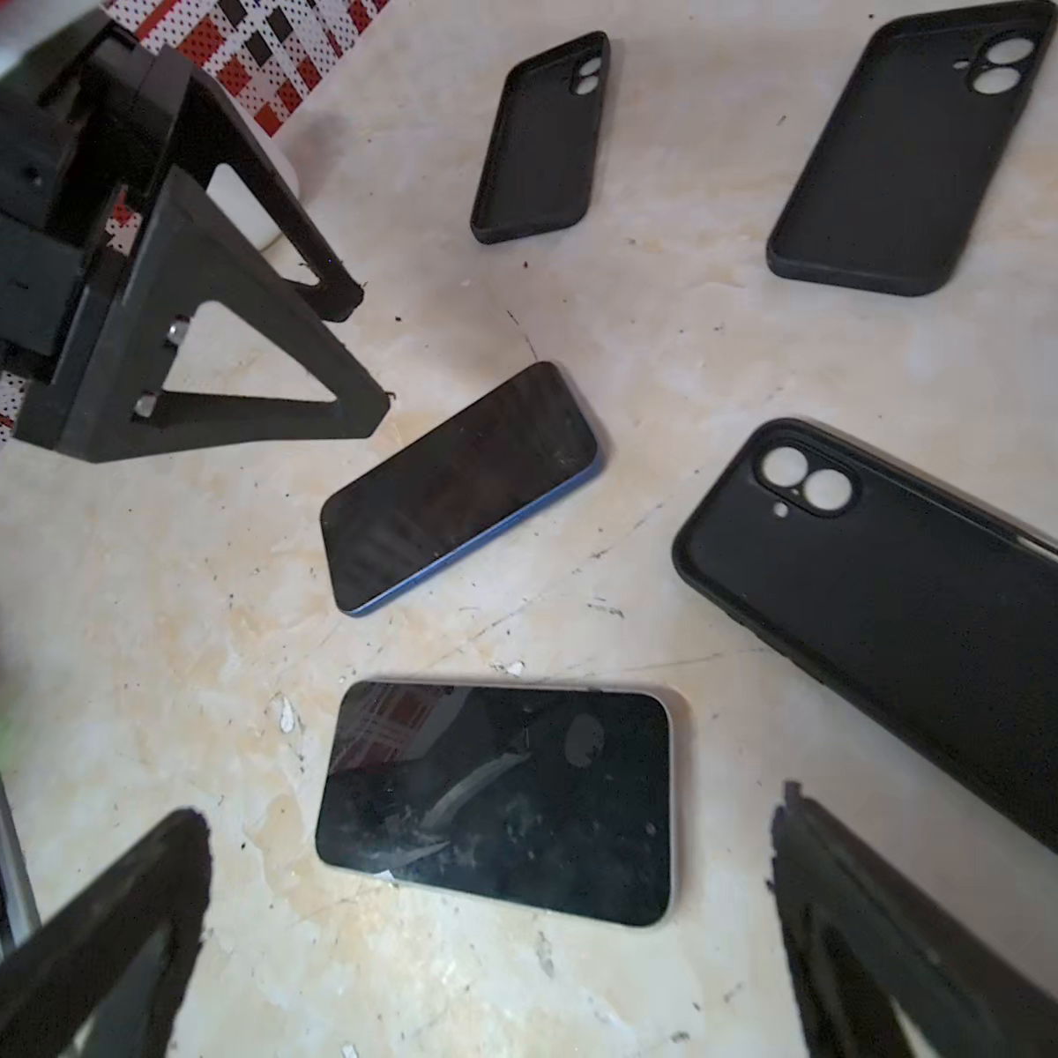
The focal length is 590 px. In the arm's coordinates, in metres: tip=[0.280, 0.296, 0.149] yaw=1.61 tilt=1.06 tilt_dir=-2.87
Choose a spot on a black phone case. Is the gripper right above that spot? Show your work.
Black phone case: at (876, 222)
Spot straight below the gripper: (633, 874)
Error right in the picture ≈ 0.140 m
Error up in the picture ≈ 0.233 m
Picture right, in the arm's axes = (cos(yaw), sin(yaw)) = (cos(1.61), sin(1.61)) = (-0.039, 0.999)
Picture up, in the arm's axes = (-sin(yaw), cos(yaw)) = (-0.999, -0.039)
Move = error right × picture right + error up × picture up = 0.140 × (-0.039, 0.999) + 0.233 × (-0.999, -0.039) = (-0.238, 0.131) m
New position = tip + move = (0.280, 0.296) + (-0.238, 0.131) = (0.042, 0.427) m
Length of the move = √((-0.238)² + 0.131²) = 0.272 m
Lined up (within 0.02 m)? 0.272 ≥ 0.02, so no
